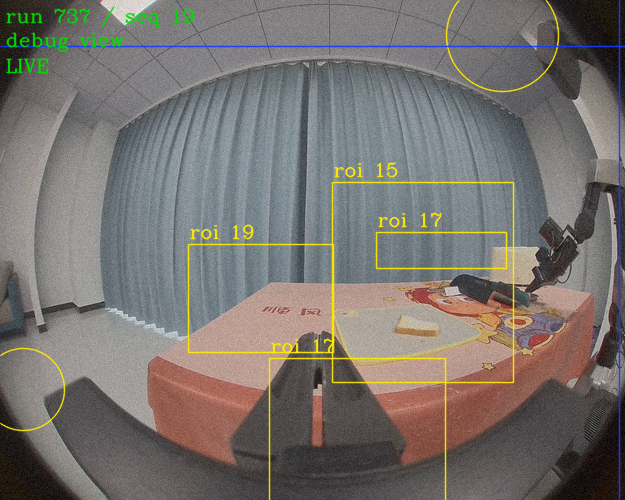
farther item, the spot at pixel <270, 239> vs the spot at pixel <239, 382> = spot at pixel <270, 239>
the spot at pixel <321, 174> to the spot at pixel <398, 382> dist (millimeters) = 1261
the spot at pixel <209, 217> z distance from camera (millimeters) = 1261
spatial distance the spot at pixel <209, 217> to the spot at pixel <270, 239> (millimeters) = 590
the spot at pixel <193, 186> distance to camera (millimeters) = 1257
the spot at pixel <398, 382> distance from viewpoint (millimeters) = 148
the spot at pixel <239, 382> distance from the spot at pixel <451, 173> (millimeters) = 1762
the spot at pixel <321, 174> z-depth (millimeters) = 1191
